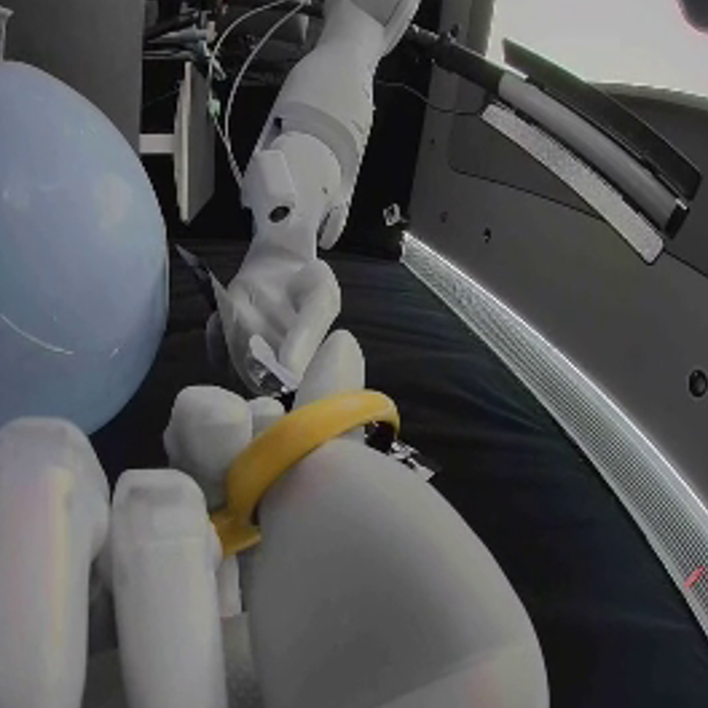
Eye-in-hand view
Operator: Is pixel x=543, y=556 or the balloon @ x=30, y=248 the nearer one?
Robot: The balloon @ x=30, y=248.
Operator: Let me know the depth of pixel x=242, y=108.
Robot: Approximately 221.8cm.
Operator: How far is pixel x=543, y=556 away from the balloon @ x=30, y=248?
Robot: Approximately 121.5cm.
